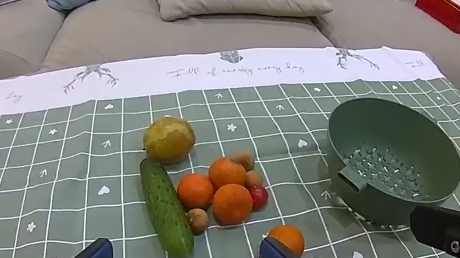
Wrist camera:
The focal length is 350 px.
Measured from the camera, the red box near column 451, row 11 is 0.866 meters away.
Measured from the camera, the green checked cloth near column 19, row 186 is 0.461 meters away.
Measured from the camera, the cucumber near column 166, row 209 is 0.383 meters away.
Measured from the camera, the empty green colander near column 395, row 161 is 0.466 meters away.
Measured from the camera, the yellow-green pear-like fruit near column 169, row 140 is 0.450 meters away.
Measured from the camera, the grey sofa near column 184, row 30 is 0.804 meters away.
